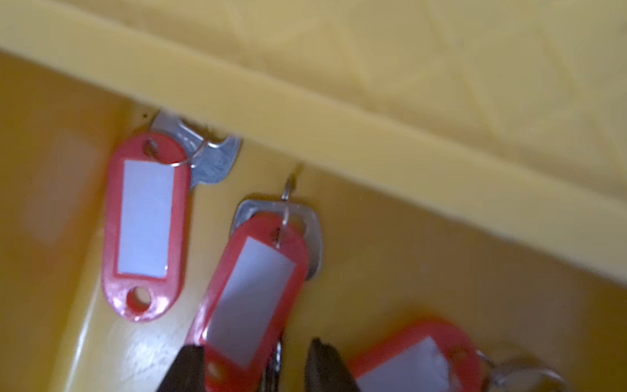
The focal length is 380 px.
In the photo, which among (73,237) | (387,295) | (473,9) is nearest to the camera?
(473,9)

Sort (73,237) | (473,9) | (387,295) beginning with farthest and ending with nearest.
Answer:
(387,295) → (73,237) → (473,9)

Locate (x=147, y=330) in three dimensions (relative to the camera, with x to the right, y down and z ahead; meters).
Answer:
(-0.048, 0.035, 0.107)

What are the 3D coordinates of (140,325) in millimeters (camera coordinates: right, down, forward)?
(-50, 34, 107)

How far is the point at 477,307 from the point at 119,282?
97 mm

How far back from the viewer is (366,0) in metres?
0.04

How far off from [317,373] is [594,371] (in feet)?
0.25

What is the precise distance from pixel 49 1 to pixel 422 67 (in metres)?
0.04

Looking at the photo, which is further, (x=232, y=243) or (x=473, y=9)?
(x=232, y=243)

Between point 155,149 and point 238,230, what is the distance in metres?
0.03

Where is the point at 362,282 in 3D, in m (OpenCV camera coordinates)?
(0.012, 0.021, 0.110)

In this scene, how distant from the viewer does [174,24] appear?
0.132 ft

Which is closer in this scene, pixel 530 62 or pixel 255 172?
pixel 530 62

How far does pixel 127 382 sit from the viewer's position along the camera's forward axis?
108mm

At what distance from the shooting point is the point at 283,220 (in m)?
0.10

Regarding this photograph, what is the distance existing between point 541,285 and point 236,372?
8.3cm

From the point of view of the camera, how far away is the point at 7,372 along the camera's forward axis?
8.1 centimetres

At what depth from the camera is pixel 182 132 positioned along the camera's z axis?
10.2 cm

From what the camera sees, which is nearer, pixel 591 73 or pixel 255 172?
pixel 591 73

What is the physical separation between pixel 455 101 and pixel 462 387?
0.09 meters

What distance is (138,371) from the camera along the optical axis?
0.354 feet

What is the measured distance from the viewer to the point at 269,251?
0.10m

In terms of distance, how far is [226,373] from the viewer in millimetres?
103
